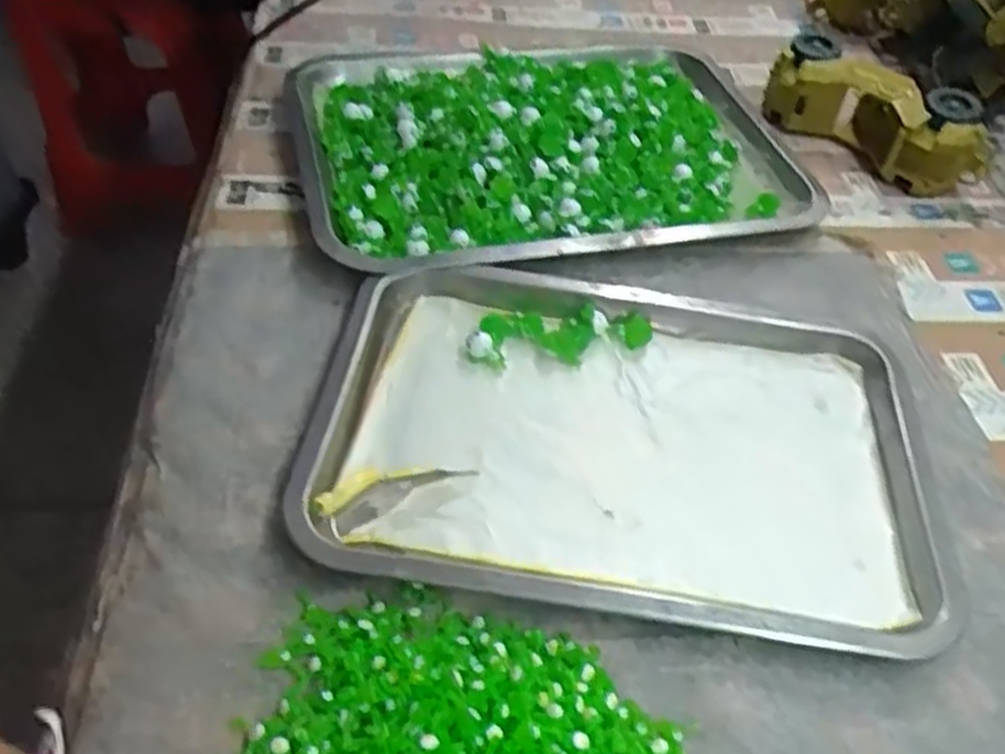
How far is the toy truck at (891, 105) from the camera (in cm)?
65.3
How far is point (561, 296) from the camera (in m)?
0.438
